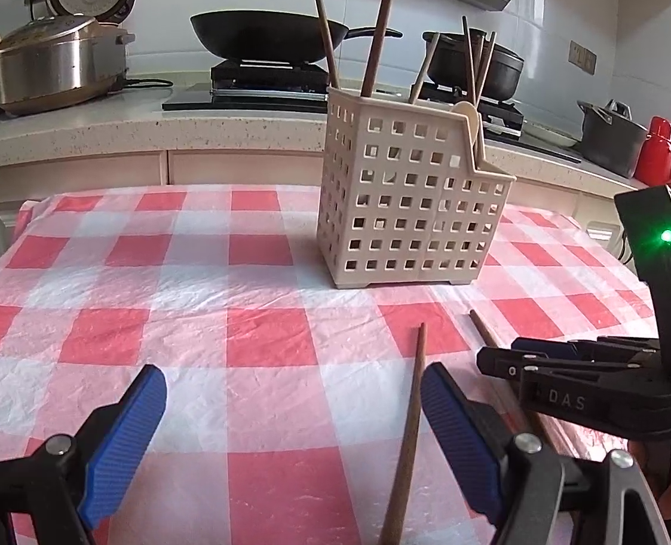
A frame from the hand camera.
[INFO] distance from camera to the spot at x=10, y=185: 35.8 cm
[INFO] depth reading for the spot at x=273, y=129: 41.1 cm
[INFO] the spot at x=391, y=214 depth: 26.6 cm
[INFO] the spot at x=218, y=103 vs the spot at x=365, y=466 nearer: the spot at x=365, y=466
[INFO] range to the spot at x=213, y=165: 43.5 cm
